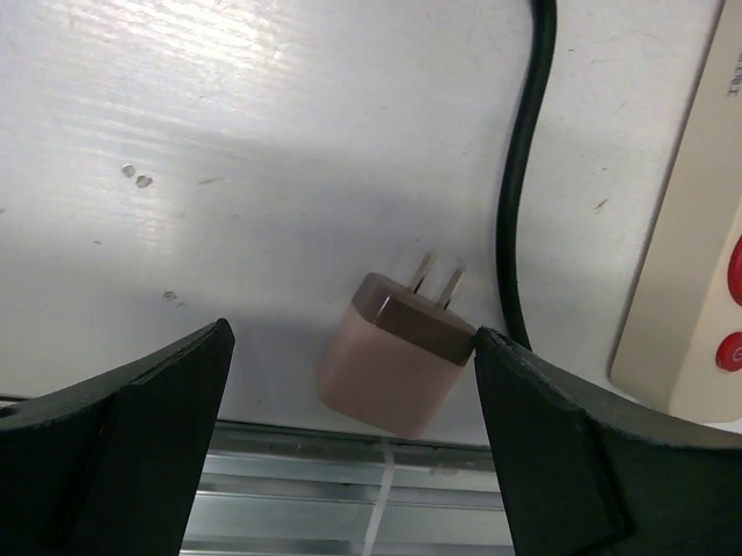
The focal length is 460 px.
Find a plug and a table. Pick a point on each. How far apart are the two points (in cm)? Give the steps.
Plug: pixel (395, 365), depth ~ 14.7 cm
Table: pixel (233, 139), depth ~ 14.4 cm
Offset across the image ~ 8.9 cm
Depth offset = 14.7 - 14.4 = 0.3 cm
Straight-line distance = sqrt(offset across the image**2 + depth offset**2) = sqrt(8.9**2 + 0.3**2) = 8.9 cm
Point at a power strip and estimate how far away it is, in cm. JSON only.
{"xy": [696, 266], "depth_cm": 15.8}
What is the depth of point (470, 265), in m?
0.170
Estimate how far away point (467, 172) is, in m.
0.159
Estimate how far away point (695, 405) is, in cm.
16.9
